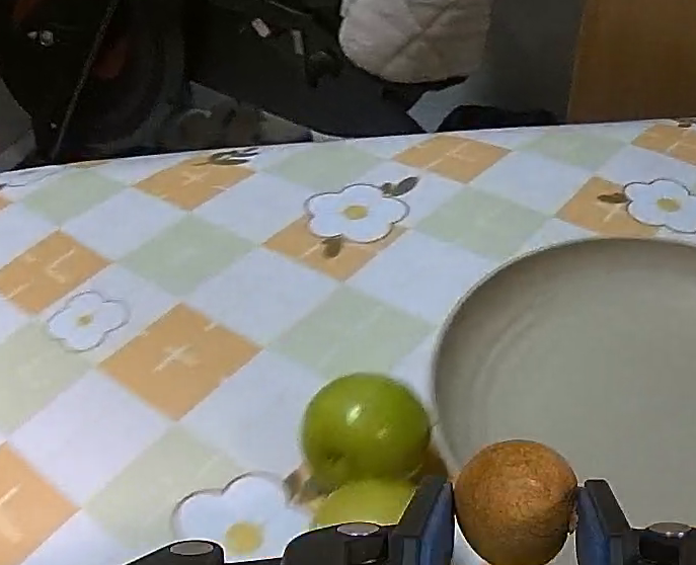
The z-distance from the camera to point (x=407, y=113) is 115 centimetres.
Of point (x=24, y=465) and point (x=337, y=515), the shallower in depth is point (x=337, y=515).
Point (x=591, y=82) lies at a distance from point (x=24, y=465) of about 56 centimetres.
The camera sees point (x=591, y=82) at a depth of 65 centimetres.
